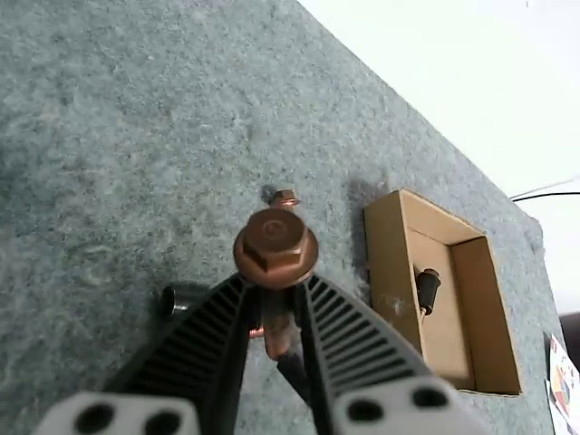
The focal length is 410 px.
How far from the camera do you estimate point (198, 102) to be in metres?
0.267

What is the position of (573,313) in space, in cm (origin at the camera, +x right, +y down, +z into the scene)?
(68.5, 22.9, 98.8)

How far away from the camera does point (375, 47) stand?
44.0 cm

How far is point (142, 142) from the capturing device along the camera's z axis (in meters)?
0.227

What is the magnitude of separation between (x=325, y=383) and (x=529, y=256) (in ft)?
2.119

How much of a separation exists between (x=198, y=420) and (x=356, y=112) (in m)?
0.372

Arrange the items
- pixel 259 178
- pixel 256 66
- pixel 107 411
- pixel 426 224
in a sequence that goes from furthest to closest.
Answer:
pixel 426 224
pixel 256 66
pixel 259 178
pixel 107 411

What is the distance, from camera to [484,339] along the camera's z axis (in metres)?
0.387

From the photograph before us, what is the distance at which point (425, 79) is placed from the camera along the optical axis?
47.2cm

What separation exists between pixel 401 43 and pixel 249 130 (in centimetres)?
24.0

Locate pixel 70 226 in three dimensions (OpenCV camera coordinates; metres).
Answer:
(-0.100, 0.003, 0.186)

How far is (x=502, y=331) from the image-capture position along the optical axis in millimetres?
378

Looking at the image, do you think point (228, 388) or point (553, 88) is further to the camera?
point (553, 88)

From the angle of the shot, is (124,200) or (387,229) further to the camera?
(387,229)

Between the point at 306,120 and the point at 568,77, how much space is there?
327 millimetres

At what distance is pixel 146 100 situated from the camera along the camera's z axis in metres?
0.239

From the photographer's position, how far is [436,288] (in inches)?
14.24

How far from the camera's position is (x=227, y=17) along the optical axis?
1.043 feet

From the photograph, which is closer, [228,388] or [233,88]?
[228,388]

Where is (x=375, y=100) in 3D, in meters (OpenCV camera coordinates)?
(0.092, -0.128, 0.444)

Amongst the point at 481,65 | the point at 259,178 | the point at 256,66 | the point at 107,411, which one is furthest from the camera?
the point at 481,65

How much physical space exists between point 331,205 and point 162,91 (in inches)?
5.89

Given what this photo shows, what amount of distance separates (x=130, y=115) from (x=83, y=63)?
0.035 metres
